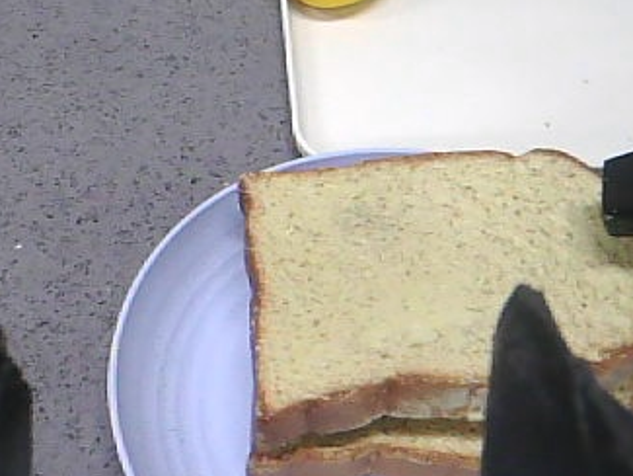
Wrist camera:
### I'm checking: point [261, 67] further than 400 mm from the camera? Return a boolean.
true

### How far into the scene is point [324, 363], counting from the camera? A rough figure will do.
~299 mm

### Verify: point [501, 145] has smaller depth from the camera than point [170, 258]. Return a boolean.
false

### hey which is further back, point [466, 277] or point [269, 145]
point [269, 145]

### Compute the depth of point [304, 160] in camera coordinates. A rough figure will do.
~411 mm

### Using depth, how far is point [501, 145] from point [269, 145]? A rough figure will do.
~115 mm

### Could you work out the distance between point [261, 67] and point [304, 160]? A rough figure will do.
~119 mm

